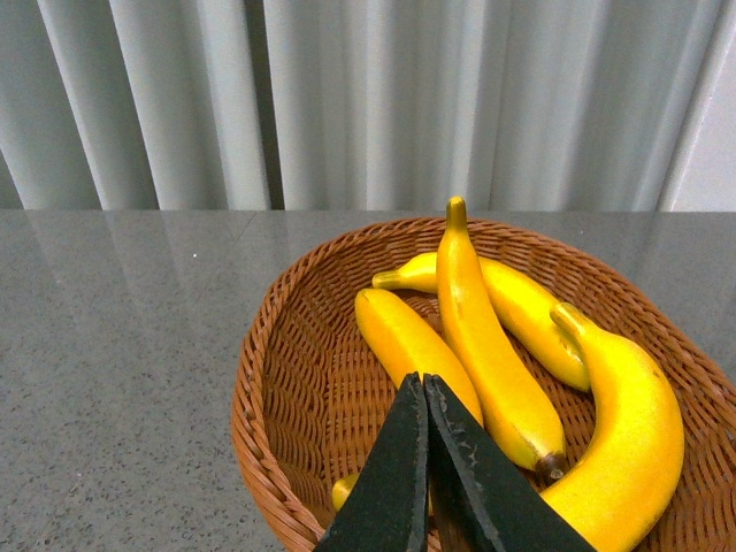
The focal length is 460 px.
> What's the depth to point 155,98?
Around 575 mm.
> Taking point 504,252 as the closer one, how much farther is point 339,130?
Around 215 mm.
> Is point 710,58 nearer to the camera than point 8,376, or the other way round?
Point 8,376.
